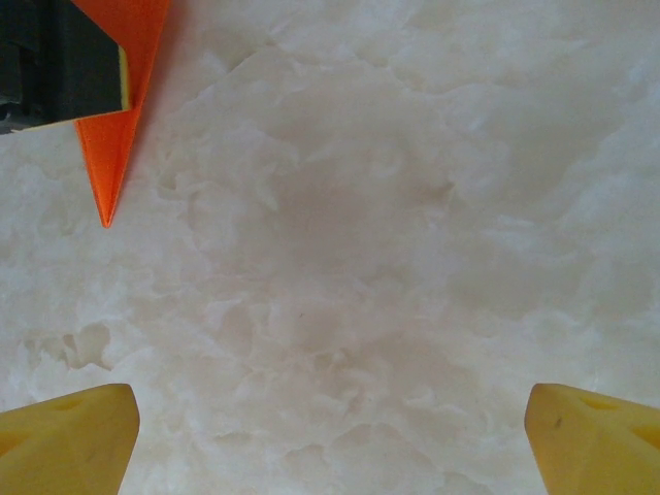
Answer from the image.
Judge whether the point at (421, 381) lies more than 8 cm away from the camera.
Yes
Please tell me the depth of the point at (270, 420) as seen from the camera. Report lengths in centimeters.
19.0 cm
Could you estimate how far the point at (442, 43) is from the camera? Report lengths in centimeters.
18.7 cm
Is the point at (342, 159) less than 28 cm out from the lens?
Yes
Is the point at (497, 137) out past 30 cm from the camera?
No
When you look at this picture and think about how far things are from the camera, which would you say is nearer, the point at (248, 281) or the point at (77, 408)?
The point at (77, 408)
